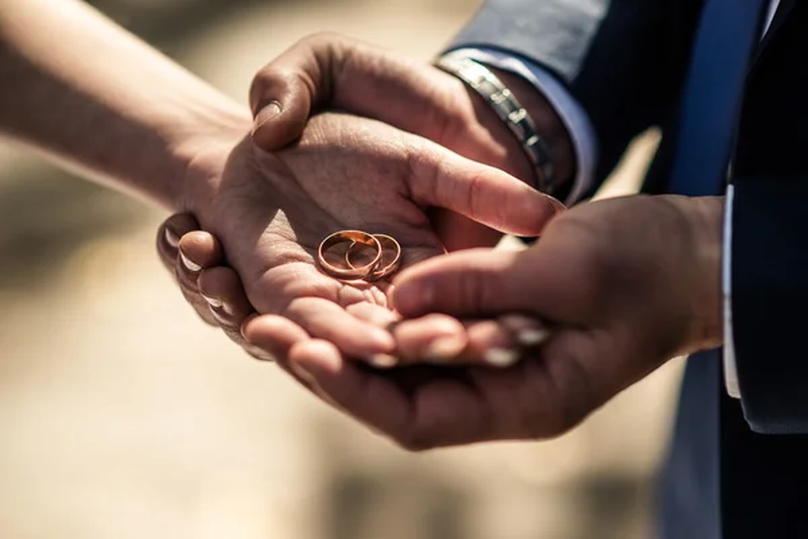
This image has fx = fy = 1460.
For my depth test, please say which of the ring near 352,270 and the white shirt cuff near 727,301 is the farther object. ring
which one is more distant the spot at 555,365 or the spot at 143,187 spot at 143,187
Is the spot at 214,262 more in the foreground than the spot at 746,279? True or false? False.
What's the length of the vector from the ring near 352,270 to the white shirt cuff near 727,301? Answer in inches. 5.5
